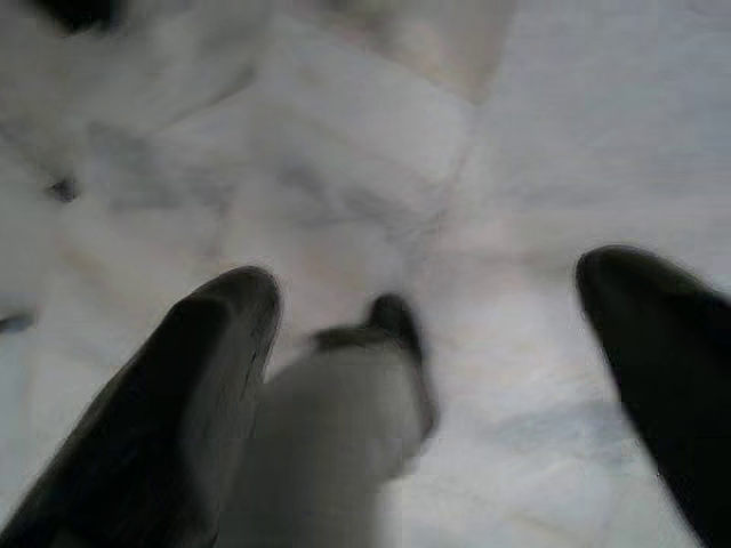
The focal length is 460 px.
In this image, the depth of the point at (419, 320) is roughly 621 mm.
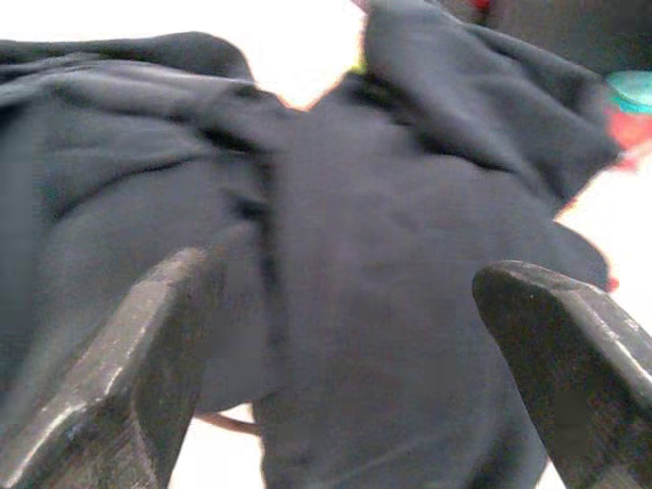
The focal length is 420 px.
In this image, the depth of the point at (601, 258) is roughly 199 mm.
